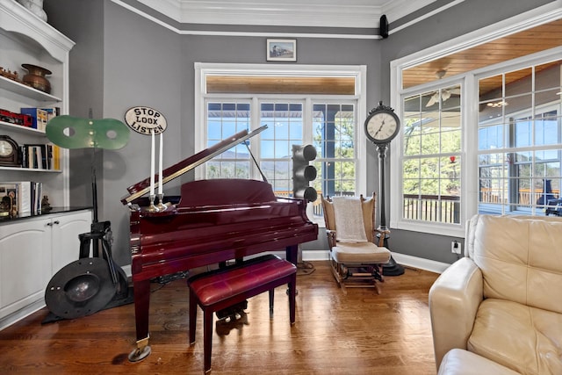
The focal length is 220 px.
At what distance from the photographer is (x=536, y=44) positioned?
2.35 metres

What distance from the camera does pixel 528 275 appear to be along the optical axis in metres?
1.31

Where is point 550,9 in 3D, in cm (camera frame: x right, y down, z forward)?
(268, -177, 219)

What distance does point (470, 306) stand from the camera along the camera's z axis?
3.63 feet

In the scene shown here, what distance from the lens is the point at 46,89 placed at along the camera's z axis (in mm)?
2357

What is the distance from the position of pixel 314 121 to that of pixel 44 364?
356 centimetres

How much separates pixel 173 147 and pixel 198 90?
2.92 ft

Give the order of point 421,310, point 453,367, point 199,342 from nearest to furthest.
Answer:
point 453,367 → point 199,342 → point 421,310

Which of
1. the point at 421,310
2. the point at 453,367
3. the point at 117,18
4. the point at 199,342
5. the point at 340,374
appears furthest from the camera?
the point at 117,18

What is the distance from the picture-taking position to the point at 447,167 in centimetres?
291

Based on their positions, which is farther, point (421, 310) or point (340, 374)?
point (421, 310)

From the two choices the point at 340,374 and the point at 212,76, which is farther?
the point at 212,76

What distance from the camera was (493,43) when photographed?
8.21 feet

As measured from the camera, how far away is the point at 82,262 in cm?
190

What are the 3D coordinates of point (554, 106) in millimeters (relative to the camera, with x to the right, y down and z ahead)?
(2928, -865, 2354)

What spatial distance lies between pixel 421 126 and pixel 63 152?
4455mm

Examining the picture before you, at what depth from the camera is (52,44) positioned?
2.33m

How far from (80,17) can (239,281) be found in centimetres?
340

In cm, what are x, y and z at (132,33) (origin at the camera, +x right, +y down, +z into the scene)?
(-182, -188, 269)

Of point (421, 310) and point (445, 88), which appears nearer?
point (421, 310)

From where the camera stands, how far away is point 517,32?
236cm

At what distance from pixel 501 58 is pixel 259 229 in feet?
11.0

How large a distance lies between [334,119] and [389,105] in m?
0.79
